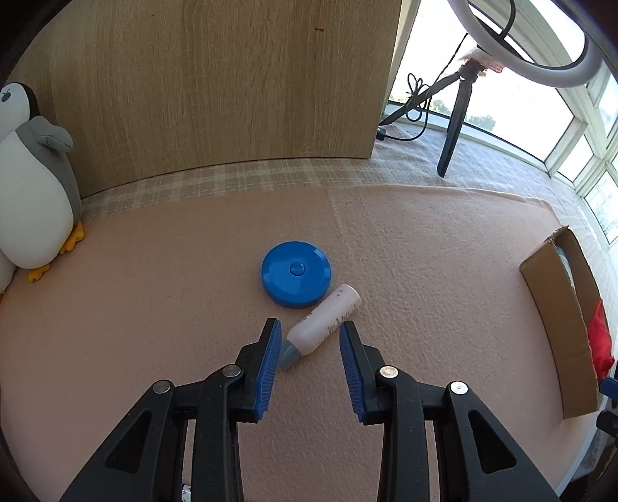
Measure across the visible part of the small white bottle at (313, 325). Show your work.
Physical size ≈ 1.9 cm
Edge pixels: (305, 316), (326, 339)
Apparent size = sqrt((326 - 305)^2 + (339 - 316)^2) = 31 px
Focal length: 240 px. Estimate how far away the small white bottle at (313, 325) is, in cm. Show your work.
Distance from the camera = focal length * physical size / apparent size = 240 * 1.9 / 31 = 14.7 cm
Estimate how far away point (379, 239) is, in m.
0.208
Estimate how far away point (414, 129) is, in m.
0.356
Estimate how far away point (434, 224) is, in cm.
23.1
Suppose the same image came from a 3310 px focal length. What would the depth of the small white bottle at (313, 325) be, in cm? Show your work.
Distance from the camera = focal length * physical size / apparent size = 3310 * 1.9 / 31 = 202.9 cm
